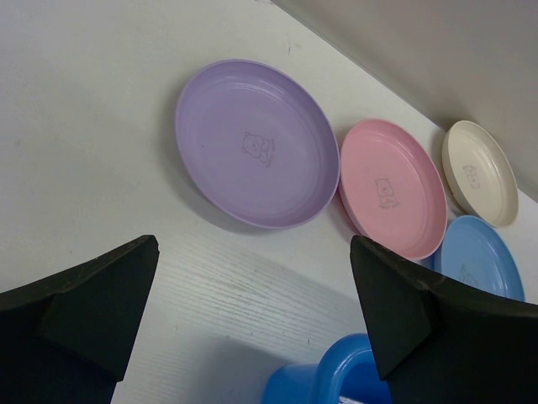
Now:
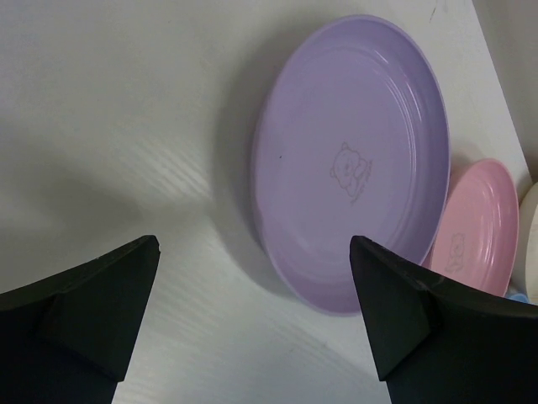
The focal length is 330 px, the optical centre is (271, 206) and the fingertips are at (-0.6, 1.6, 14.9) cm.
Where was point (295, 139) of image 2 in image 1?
[210, 135]
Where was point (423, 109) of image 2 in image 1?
[301, 105]
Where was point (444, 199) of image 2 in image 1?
[337, 152]
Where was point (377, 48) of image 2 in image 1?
[252, 76]
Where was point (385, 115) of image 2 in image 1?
[274, 113]
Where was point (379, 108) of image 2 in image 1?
[268, 109]
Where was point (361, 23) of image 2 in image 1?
[230, 64]
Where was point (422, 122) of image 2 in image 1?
[304, 111]
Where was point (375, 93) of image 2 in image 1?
[261, 102]
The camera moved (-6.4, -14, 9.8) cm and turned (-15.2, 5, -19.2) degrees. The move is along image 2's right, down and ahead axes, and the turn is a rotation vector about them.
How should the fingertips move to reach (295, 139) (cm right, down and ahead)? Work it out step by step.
In image 1: (210, 135)
Lens distortion: small
With the camera's turn undone = (210, 135) rotated by (15.2, -5, 19.2) degrees = (218, 10)
Disparity in y = 10 - 139 = -129 px
Pixels from centre = 10 - 206 = -196 px
Depth = (focal length * move down - pixels from centre * move ahead) / disparity = (330 * (-14) - (-196) * 9.8) / (-129) = (-4620 - (-1920.8)) / (-129) = -2699.2 / (-129) = 20.9 cm
Right of the camera = (x - centre x) * depth / focal length = (295 - 271) * 20.9 / 330 = 1.5 cm
Down from the camera = (y - centre y) * depth / focal length = (139 - 206) * 20.9 / 330 = -4.2 cm
From the fingertips = (right, down, depth) - fingertips = (1.5, -4.2, 20.9) - (-0.6, 1.6, 14.9) = (2.1, -5.8, 6.0) cm
Between the fingers? no
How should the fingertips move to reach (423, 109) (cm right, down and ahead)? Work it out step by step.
In image 1: (301, 105)
Lens distortion: small
With the camera's turn undone = (301, 105) rotated by (15.2, -5, 19.2) degrees = (325, 15)
Disparity in x = 325 - 423 = -98 px
Pixels from centre = 325 - 271 = 54 px
Depth = (focal length * move right - pixels from centre * move ahead) / disparity = (330 * (-6.4) - 54 * 9.8) / (-98) = (-2112 - 529.2) / (-98) = -2641.2 / (-98) = 27.0 cm
Right of the camera = (x - centre x) * depth / focal length = (423 - 271) * 27.0 / 330 = 12.4 cm
Down from the camera = (y - centre y) * depth / focal length = (109 - 206) * 27.0 / 330 = -7.9 cm
From the fingertips = (right, down, depth) - fingertips = (12.4, -7.9, 27.0) - (-0.6, 1.6, 14.9) = (13.0, -9.5, 12.1) cm
Between the fingers? no
